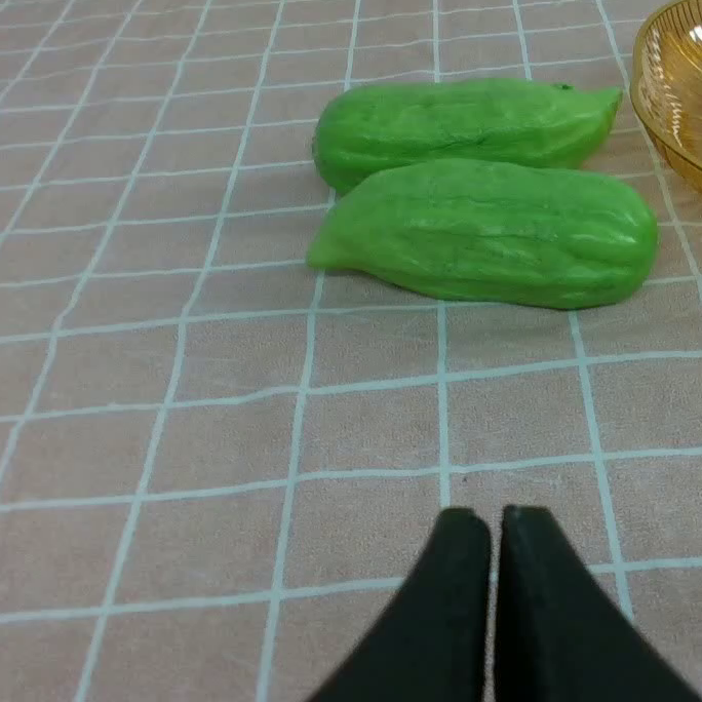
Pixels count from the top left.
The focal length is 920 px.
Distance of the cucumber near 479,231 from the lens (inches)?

12

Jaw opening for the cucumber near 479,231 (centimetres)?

5

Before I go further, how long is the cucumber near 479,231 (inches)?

5

